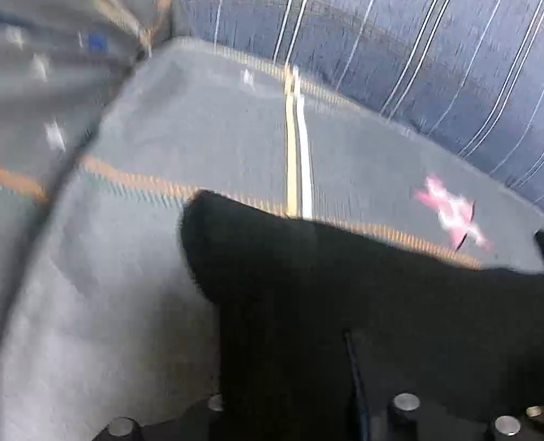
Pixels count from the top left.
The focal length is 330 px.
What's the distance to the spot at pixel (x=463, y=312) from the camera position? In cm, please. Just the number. 18.5
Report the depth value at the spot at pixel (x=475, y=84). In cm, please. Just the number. 36.1
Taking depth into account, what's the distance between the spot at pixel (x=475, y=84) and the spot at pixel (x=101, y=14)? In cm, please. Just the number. 43.6
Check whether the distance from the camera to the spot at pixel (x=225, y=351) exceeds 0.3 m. no
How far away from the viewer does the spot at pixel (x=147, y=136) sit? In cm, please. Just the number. 21.3
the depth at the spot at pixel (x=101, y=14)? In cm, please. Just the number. 19.7
